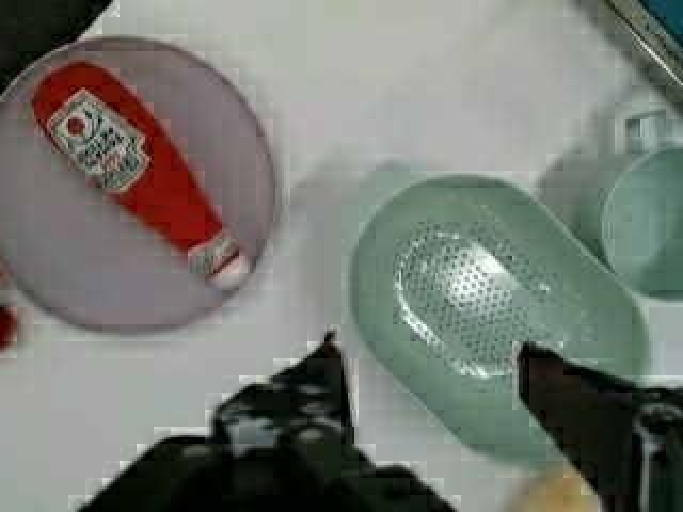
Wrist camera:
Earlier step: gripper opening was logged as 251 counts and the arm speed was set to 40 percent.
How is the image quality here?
Slightly blurry, with blocky compression
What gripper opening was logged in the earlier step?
The gripper opening was logged as 251 counts.
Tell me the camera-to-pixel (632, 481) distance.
128 millimetres.
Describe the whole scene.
A white surface seen from above holds a round greyish-purple plate with a red bottle on it, a green oval basket full of small holes, and a green cup with a handle. Dark gripper fingers reach in from the bottom, and parts of other items show at the edges.
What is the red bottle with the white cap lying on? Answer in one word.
Plate
